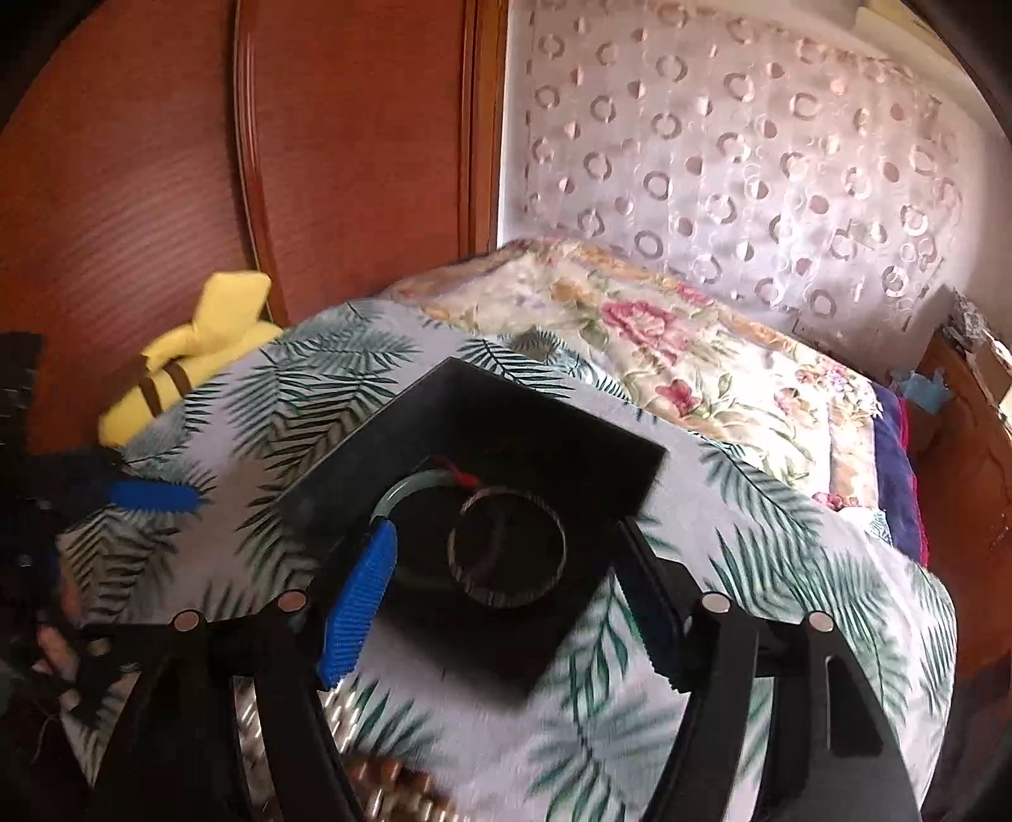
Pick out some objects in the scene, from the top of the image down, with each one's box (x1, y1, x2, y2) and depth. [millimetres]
1. floral blanket: [386, 240, 881, 509]; 724 mm
2. yellow plush toy: [99, 271, 281, 446]; 473 mm
3. floral blanket: [61, 300, 956, 822]; 122 mm
4. black box: [278, 358, 666, 698]; 189 mm
5. silver bangle: [447, 486, 567, 609]; 173 mm

